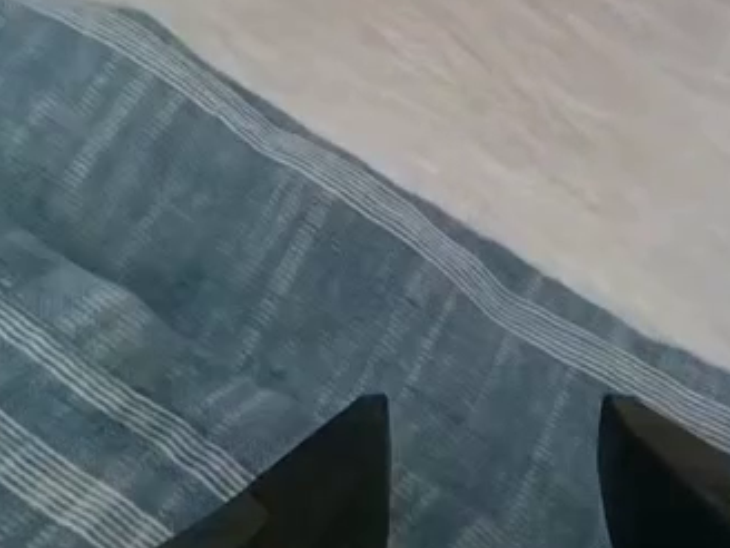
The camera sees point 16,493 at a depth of 118 mm.
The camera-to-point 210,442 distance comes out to 124 mm.
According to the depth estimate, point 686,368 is 138 mm from the camera.
